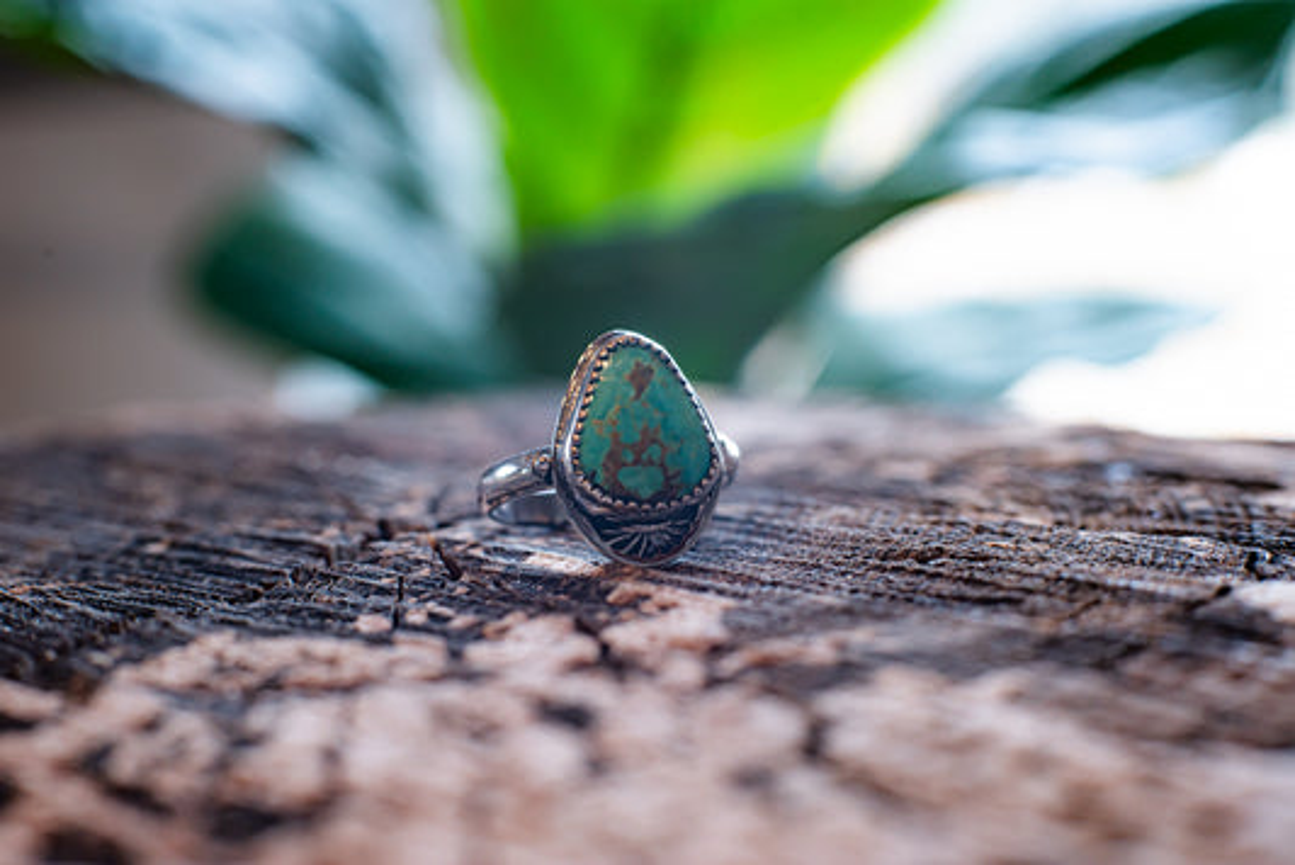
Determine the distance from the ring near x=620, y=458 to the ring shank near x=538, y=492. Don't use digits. One centimetre.
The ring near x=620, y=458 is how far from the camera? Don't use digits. Eleven centimetres.
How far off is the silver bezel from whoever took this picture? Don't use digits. Eleven centimetres.
